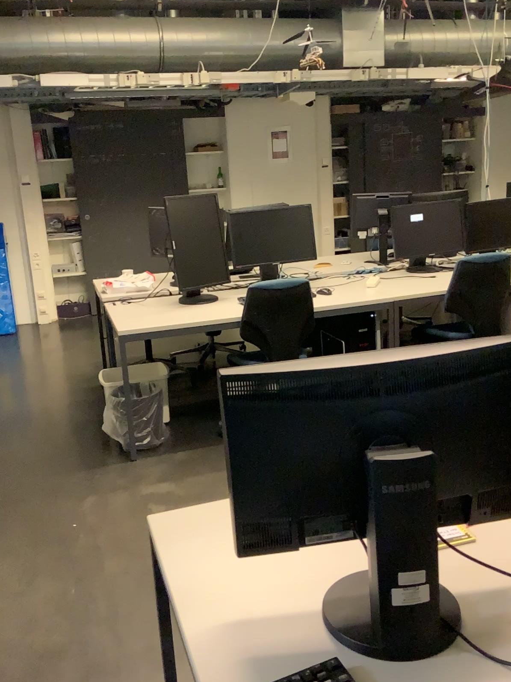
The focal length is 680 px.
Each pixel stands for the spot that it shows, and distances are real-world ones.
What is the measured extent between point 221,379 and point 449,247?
3.81 meters

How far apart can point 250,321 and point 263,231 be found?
1.00 meters

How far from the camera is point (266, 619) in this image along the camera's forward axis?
4.12 feet

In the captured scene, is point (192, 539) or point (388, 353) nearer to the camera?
point (388, 353)

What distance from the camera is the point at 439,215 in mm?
4645

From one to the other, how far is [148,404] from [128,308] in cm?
63

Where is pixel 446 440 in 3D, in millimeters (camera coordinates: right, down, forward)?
(337, 175, 1211)

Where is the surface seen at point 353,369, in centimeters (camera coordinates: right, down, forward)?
(17, 5, 117)

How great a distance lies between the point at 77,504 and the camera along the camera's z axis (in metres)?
3.24

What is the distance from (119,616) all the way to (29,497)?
1.11 m

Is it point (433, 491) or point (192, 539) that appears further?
point (192, 539)

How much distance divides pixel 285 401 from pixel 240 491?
184 mm

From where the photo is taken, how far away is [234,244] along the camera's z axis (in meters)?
4.57

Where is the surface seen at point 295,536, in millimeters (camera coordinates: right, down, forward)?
(73, 353, 1249)

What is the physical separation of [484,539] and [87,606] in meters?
1.62

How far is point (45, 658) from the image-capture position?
2265mm

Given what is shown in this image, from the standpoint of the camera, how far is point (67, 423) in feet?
13.9

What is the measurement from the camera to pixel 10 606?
2.53 m

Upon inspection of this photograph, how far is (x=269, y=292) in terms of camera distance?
358 centimetres

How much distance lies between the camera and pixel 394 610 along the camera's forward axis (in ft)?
3.71
